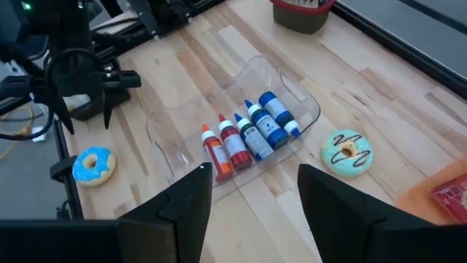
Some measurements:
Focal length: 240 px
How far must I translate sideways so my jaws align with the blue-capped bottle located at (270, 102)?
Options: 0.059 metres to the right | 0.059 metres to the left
0.059 metres to the right
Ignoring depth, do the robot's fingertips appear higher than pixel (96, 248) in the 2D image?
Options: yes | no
yes
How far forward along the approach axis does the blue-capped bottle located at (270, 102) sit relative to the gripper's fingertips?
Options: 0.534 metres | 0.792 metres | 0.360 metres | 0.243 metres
0.360 metres
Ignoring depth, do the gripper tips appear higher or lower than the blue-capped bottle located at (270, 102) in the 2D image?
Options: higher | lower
lower
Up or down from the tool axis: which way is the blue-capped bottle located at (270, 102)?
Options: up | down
down
